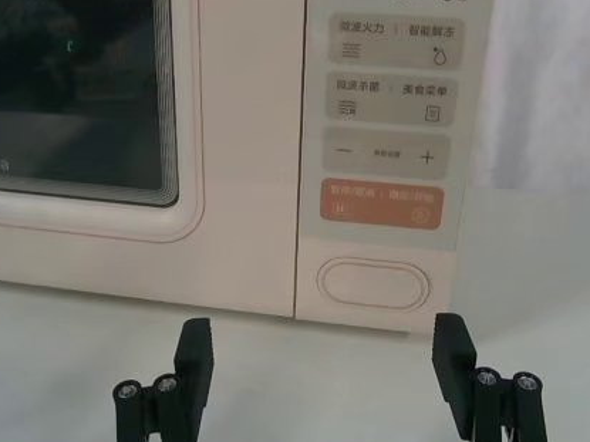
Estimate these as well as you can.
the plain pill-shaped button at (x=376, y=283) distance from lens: 0.289 m.
